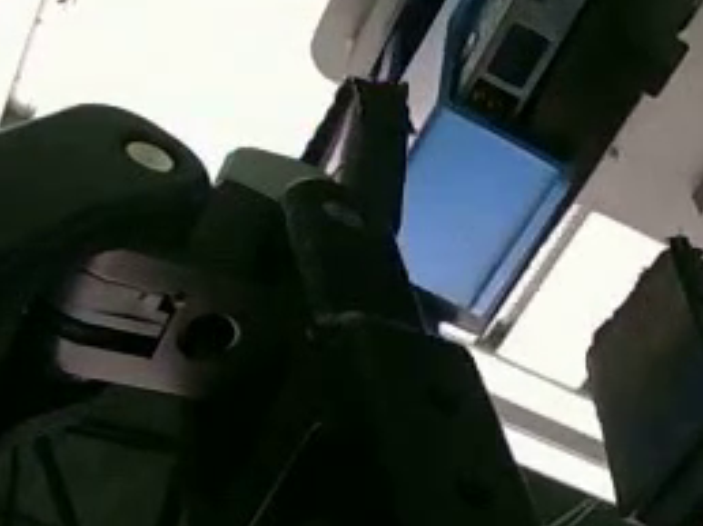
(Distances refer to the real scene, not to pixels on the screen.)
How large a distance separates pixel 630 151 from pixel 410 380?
0.765 feet

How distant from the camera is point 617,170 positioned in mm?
307

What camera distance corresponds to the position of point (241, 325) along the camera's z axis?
0.104m

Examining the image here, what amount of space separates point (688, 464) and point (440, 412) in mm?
48

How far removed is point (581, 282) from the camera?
338 millimetres

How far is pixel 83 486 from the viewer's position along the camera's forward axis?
4.730 ft

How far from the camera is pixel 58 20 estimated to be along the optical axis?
0.311 m

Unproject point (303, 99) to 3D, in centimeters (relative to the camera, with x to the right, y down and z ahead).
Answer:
(-1.3, -4.7, 31.6)

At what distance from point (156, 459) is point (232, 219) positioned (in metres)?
1.342

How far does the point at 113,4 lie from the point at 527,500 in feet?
0.840

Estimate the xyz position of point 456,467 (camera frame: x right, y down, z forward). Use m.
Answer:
(0.008, 0.015, 0.080)

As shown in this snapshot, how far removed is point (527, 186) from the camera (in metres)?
0.148

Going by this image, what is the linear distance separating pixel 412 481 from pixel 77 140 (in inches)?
1.87

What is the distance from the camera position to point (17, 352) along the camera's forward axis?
99mm

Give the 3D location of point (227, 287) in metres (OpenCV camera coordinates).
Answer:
(-0.011, 0.002, 0.103)

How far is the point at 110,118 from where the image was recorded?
0.108 m

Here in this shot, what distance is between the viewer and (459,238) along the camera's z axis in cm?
15.3

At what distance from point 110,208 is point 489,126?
6.4 cm
